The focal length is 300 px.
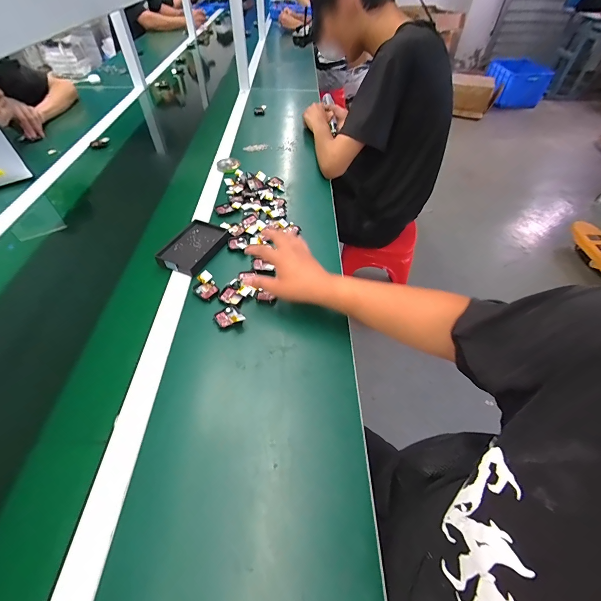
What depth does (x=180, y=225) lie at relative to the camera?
2.357ft

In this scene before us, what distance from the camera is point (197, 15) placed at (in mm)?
2107

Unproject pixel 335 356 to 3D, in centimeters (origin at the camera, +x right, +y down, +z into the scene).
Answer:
(5.7, 9.0, 49.1)

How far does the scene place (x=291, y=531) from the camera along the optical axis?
349 mm

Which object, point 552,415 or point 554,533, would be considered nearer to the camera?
point 554,533

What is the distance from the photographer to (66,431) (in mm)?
397

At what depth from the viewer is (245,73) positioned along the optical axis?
4.060ft

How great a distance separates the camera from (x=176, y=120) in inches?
85.18

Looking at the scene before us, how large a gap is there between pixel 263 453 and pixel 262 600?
0.455ft

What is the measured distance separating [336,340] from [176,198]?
1.856 feet

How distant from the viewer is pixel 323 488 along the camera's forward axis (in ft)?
1.241

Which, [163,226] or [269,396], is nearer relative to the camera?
[269,396]

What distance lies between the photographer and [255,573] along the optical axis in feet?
1.065

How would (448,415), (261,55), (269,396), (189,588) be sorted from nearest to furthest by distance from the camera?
(189,588)
(269,396)
(448,415)
(261,55)

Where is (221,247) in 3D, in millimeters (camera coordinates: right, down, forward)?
(-167, -113, 645)

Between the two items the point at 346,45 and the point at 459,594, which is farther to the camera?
the point at 346,45

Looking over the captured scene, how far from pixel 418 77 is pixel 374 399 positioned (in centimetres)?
108.4

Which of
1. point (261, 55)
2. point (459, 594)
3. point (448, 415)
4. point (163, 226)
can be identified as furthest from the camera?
point (261, 55)

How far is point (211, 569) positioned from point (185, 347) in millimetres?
285

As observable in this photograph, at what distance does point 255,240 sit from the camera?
0.645 metres

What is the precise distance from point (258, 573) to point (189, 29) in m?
2.629

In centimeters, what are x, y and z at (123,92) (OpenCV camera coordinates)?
(-84.6, -99.5, 144.7)

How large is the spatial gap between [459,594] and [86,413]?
469 millimetres
